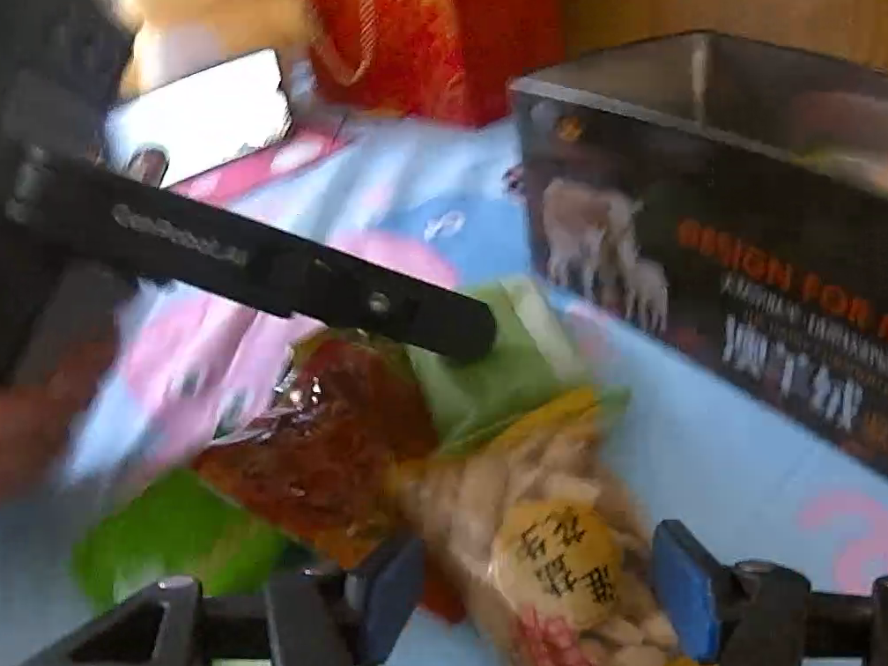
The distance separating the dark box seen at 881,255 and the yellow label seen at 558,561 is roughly 9.4 centimeters.
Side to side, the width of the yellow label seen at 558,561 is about 2.8 centimeters.
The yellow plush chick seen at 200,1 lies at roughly 36.0 centimeters from the camera.
